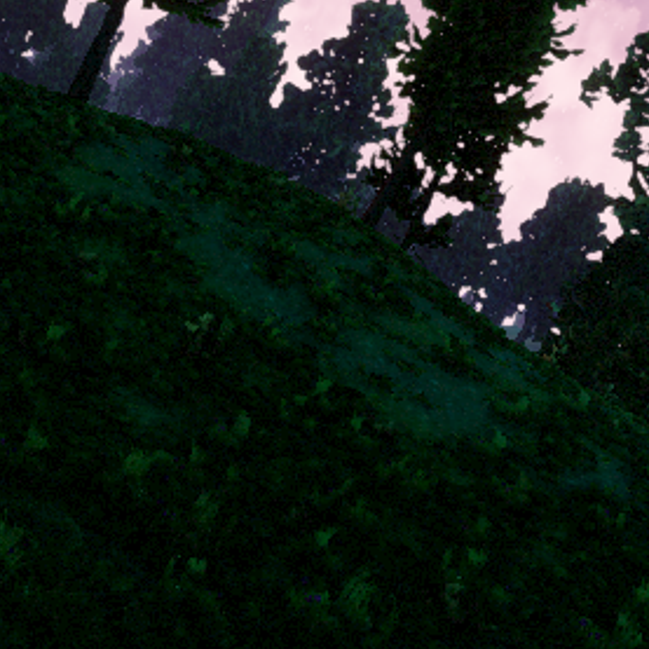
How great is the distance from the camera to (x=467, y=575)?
6.56 meters

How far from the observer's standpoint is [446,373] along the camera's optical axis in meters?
13.1

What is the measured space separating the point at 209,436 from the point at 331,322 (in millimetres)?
5520

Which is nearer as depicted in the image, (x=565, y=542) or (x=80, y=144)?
(x=565, y=542)

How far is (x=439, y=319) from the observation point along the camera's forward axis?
15.6m

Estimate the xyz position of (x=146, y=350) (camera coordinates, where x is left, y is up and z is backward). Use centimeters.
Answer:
(239, -34, -963)

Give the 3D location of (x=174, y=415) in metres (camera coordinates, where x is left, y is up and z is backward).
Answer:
(1.70, -1.00, -8.15)

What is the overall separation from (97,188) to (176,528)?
9253 mm

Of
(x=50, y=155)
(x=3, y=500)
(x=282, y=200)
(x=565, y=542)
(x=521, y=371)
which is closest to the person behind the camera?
(x=3, y=500)

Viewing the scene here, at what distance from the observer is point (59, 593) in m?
3.04

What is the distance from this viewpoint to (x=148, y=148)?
48.9 ft

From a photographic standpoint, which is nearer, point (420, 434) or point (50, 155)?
point (420, 434)

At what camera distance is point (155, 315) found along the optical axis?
416 inches

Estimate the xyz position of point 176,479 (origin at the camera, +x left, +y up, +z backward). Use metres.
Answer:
(1.29, -1.30, -6.27)

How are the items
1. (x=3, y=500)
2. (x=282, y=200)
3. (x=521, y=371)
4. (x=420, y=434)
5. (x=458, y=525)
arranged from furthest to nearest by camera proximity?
(x=282, y=200)
(x=521, y=371)
(x=420, y=434)
(x=458, y=525)
(x=3, y=500)

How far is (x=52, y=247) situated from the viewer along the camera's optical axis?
424 inches

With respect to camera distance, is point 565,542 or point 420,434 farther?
point 420,434

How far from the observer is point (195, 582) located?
13.0ft

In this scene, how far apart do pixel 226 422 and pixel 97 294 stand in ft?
10.0

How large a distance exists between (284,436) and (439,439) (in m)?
2.72

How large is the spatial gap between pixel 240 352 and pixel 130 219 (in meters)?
3.51

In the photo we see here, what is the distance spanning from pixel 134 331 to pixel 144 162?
206 inches

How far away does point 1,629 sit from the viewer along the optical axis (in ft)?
8.19
